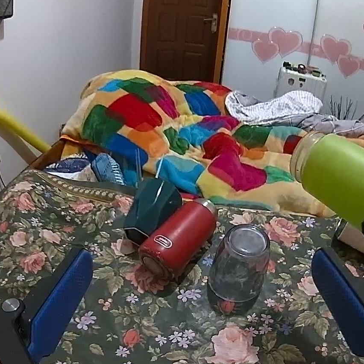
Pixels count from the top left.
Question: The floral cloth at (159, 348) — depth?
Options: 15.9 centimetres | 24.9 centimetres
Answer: 24.9 centimetres

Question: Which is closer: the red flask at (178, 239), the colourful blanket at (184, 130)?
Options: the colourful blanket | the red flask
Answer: the red flask

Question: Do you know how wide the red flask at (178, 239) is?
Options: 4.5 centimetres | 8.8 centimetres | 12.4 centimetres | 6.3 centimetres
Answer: 6.3 centimetres

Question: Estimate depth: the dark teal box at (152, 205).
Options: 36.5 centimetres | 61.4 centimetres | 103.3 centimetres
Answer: 36.5 centimetres

